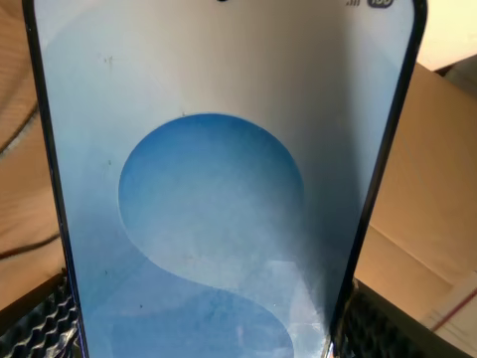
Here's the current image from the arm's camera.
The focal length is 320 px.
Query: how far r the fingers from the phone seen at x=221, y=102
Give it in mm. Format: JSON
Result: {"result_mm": 56}
